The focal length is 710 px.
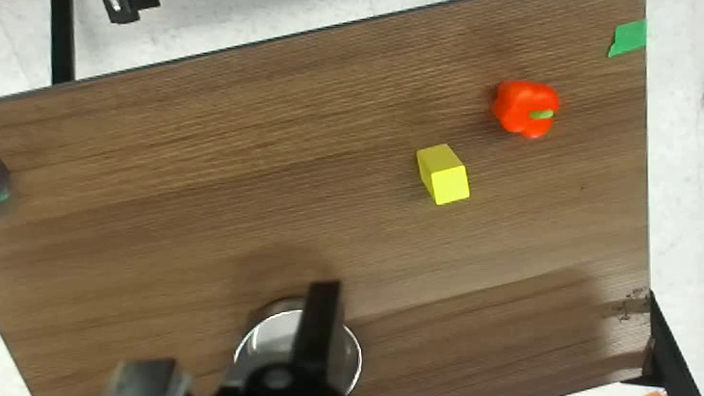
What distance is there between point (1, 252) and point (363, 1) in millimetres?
850

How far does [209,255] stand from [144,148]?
4.40 inches

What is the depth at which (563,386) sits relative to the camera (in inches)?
30.55

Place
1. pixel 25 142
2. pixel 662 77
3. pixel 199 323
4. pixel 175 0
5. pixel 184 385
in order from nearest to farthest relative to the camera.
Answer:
1. pixel 184 385
2. pixel 25 142
3. pixel 199 323
4. pixel 175 0
5. pixel 662 77

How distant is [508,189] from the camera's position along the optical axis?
0.67m

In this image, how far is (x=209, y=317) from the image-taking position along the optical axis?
0.68m

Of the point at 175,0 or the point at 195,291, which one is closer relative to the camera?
the point at 195,291

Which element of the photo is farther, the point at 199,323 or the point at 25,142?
the point at 199,323

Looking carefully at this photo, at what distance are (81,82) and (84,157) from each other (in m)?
0.06

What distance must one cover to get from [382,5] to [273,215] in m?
0.77

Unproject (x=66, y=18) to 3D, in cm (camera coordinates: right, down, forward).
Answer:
(-35.1, -22.1, 92.6)

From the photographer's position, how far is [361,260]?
0.68 m

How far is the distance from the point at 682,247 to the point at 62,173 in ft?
4.86

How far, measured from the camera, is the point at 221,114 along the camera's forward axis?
610 mm

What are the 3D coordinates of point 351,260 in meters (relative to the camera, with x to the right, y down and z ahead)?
(0.000, 0.060, 0.677)

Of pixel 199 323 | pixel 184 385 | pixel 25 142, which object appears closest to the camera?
pixel 184 385

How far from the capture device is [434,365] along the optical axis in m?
0.74

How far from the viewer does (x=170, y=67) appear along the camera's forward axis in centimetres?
59.3

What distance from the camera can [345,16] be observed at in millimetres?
1316

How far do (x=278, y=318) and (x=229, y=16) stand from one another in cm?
76.6

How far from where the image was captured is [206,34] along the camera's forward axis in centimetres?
130.1

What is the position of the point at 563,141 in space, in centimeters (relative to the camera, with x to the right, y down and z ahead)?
(20.1, -5.4, 65.9)
